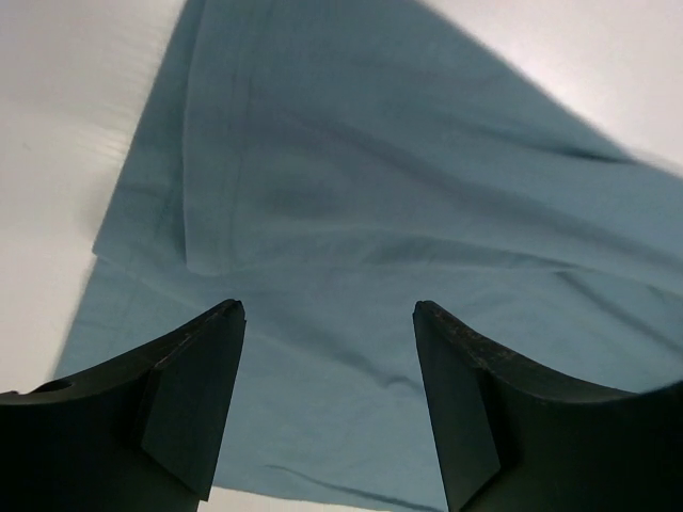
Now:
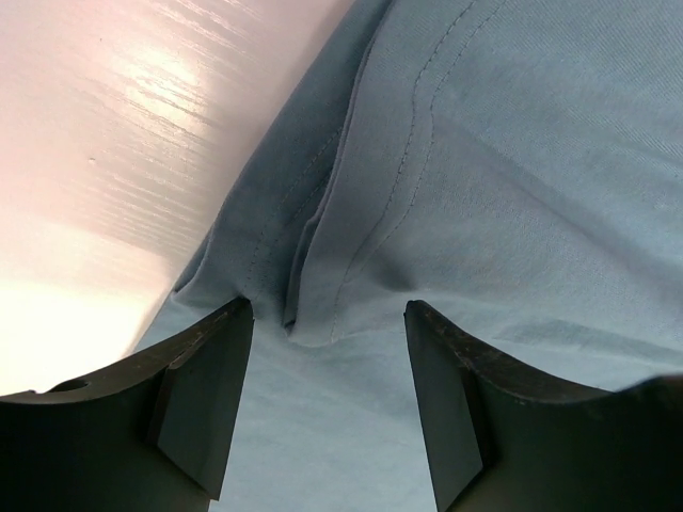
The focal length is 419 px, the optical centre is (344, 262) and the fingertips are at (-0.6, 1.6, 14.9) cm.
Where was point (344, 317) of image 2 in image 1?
[231, 252]
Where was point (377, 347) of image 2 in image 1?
[275, 283]
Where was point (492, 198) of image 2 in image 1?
[311, 142]
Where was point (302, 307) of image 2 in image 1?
[189, 240]
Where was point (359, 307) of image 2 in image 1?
[242, 243]
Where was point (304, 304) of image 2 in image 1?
[190, 237]
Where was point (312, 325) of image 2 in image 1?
[201, 254]
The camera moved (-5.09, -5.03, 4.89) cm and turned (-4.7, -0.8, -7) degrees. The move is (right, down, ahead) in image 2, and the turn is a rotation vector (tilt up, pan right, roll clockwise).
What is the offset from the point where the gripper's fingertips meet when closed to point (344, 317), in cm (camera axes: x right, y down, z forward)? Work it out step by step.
In image 1: (231, 252)
Lens distortion: small
Corrected for the turn = (231, 252) rotated by (4.7, 0.8, 7) degrees = (241, 204)
Disparity in y = 204 − 317 = -113 px
Pixels from centre = 204 − 262 = -58 px
Depth = (focal length × move down − pixels from centre × move ahead) ÷ disparity = (419 × (-5.03) − (-58) × 4.89) ÷ (-113) = (-2107.57 − (-283.62)) ÷ (-113) = -1823.95 ÷ (-113) = 16.1 cm
Right of the camera = (x − centre x) × depth ÷ focal length = (344 − 344) × 16.1 ÷ 419 = 0.0 cm
Down from the camera = (y − centre y) × depth ÷ focal length = (317 − 262) × 16.1 ÷ 419 = 2.1 cm
From the fingertips = (right, down, depth) − fingertips = (0.0, 2.1, 16.1) − (-0.6, 1.6, 14.9) = (0.6, 0.5, 1.2) cm
Between the fingers? maybe
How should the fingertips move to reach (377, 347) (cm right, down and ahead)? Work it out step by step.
In image 1: (275, 283)
Lens distortion: small
Corrected for the turn = (275, 283) rotated by (4.7, 0.8, 7) degrees = (281, 240)
Disparity in y = 240 − 347 = -107 px
Pixels from centre = 240 − 262 = -22 px
Depth = (focal length × move down − pixels from centre × move ahead) ÷ disparity = (419 × (-5.03) − (-22) × 4.89) ÷ (-107) = (-2107.57 − (-107.58)) ÷ (-107) = -1999.99 ÷ (-107) = 18.7 cm
Right of the camera = (x − centre x) × depth ÷ focal length = (377 − 344) × 18.7 ÷ 419 = 1.5 cm
Down from the camera = (y − centre y) × depth ÷ focal length = (347 − 262) × 18.7 ÷ 419 = 3.8 cm
From the fingertips = (right, down, depth) − fingertips = (1.5, 3.8, 18.7) − (-0.6, 1.6, 14.9) = (2.1, 2.2, 3.8) cm
Between the fingers? no
